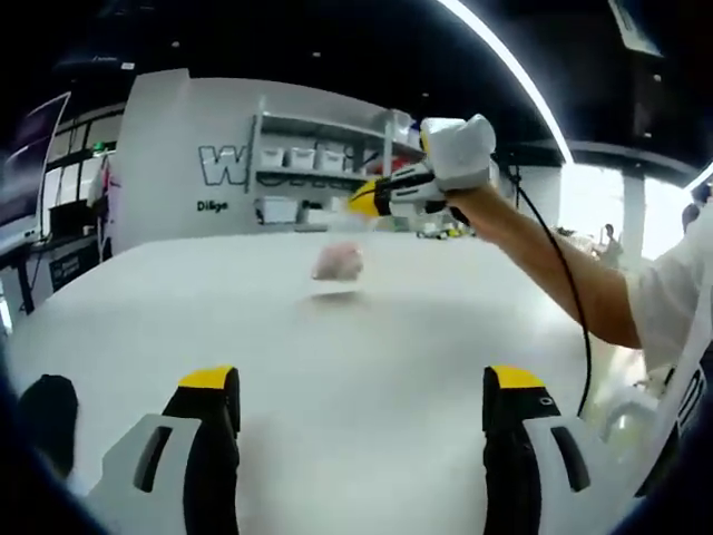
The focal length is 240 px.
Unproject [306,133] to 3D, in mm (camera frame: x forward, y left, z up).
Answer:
(2606, 674, 1707)

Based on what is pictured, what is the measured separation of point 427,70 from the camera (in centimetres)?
221.8

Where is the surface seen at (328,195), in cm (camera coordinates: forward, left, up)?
(316.1, 44.3, 100.0)

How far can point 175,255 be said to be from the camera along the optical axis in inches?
20.91

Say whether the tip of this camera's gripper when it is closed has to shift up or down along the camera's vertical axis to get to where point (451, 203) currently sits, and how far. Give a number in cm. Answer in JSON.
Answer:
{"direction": "up", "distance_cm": 12.5}

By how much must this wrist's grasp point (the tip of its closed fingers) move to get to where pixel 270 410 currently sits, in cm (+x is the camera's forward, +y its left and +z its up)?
(0.3, 5.7, -4.4)

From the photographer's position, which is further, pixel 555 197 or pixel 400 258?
pixel 555 197

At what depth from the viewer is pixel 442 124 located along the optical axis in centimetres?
20.4

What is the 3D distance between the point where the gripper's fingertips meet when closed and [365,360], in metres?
0.081

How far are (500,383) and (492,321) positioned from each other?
235mm

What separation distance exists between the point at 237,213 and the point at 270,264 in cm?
241.3

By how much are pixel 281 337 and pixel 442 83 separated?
3.745 m

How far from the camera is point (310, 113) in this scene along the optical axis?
2.658 meters

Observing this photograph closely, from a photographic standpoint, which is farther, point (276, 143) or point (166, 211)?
point (276, 143)

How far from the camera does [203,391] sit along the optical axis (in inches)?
2.79

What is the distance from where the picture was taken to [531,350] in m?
0.202

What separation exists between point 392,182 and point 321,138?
3.107 m

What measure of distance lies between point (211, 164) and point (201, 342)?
9.163 ft

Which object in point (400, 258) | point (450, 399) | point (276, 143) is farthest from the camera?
point (276, 143)

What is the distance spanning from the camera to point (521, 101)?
7.602 feet

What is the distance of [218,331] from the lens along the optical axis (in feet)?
0.698

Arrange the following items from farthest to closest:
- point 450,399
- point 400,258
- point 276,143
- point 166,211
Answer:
point 276,143, point 166,211, point 400,258, point 450,399

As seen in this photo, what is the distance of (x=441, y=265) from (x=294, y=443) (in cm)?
58.0

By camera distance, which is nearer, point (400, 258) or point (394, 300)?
point (394, 300)

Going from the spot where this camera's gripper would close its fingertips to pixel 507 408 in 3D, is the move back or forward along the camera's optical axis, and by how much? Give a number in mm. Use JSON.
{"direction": "back", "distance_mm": 62}

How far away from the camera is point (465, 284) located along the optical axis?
1.453 ft

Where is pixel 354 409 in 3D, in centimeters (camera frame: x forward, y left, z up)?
(13.9, 0.3, -9.5)
